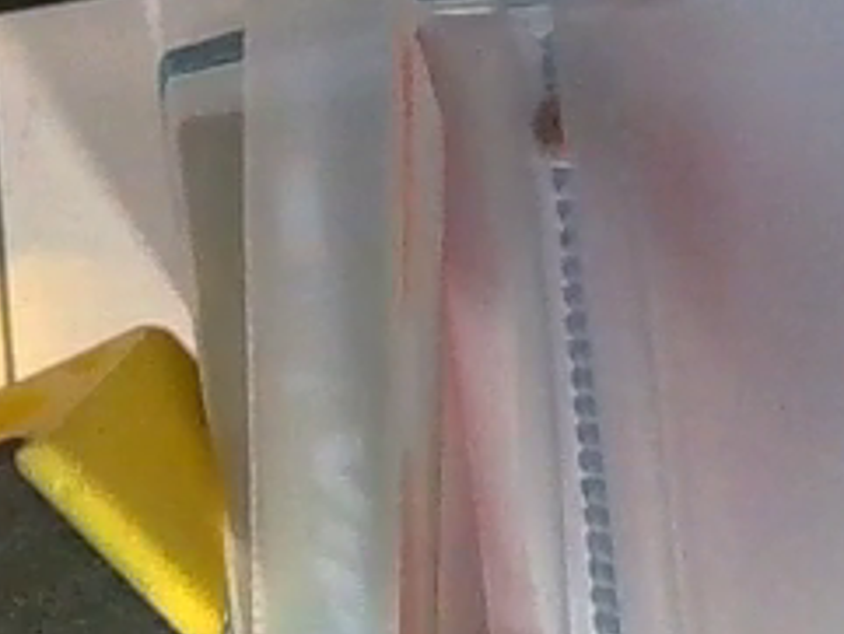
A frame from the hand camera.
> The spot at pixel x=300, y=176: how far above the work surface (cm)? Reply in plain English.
It's 1.6 cm up.
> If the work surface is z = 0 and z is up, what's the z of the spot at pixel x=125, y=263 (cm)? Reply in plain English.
It's 0.0 cm up.
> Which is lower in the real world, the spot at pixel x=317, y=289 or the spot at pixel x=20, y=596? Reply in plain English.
The spot at pixel x=317, y=289 is lower.
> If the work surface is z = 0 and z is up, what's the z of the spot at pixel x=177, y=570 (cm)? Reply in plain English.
It's 2.1 cm up.
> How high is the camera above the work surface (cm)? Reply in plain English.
It's 8.8 cm up.
